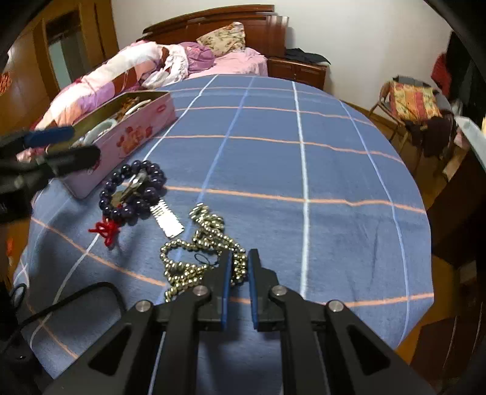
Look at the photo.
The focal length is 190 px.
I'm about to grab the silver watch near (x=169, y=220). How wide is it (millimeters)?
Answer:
Approx. 17 mm
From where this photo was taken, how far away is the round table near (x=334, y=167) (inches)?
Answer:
Approx. 6.9 in
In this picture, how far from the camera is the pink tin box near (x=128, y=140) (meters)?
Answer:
Approx. 0.202 m
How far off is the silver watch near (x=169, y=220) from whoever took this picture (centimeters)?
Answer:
Approx. 15.0 cm
